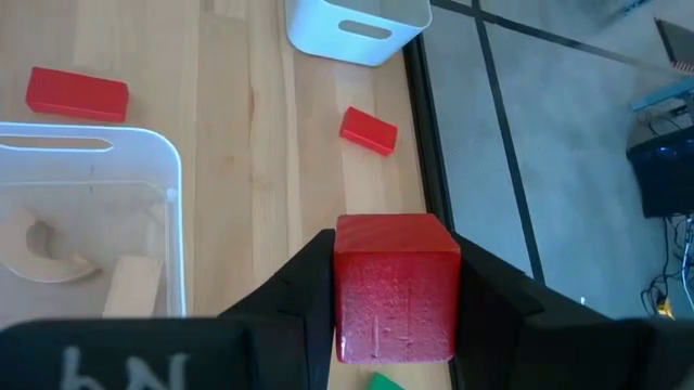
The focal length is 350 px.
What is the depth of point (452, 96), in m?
1.66
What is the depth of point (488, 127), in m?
1.71
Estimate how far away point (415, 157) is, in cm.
41.1
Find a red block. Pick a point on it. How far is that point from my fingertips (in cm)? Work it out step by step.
Where the fingertips would meet: at (380, 252), depth: about 10.9 cm
Red block: at (396, 284), depth: about 8.6 cm
Ahead = object depth - fingertip depth = 8.6 - 10.9 = -2.3 cm
Right of the fingertips: about 0.2 cm
Down from the fingertips: about 0.4 cm
Straight-line distance = sqrt(ahead^2 + right^2 + down^2) = sqrt((-2.3)^2 + 0.2^2 + 0.4^2) = 2.3 cm
